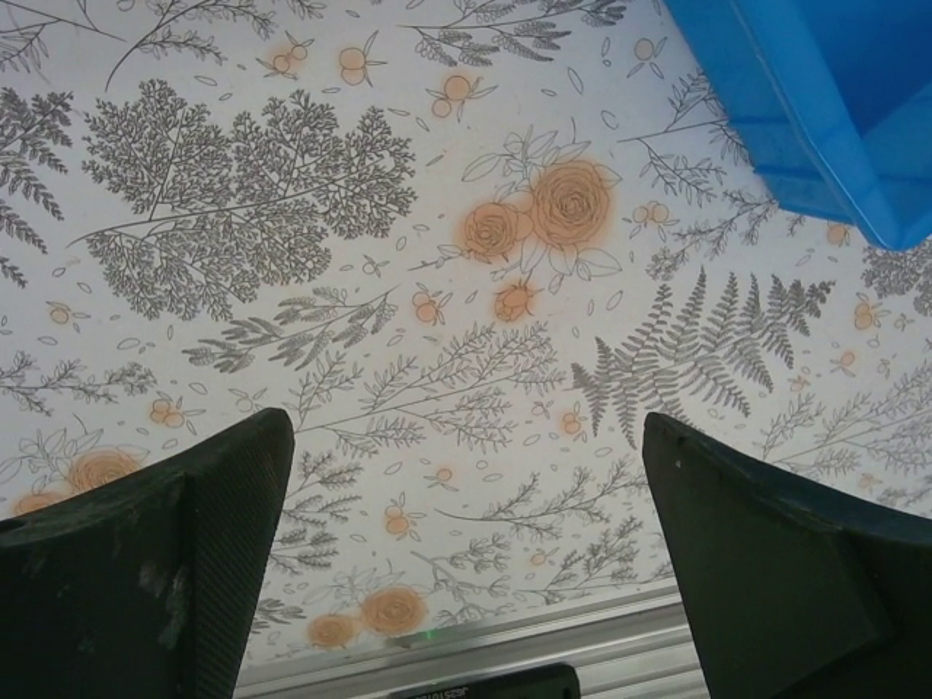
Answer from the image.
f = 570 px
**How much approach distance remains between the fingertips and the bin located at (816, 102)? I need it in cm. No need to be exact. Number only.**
12

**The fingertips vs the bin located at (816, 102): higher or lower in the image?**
lower

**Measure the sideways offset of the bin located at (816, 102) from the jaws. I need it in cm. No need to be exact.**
right 13

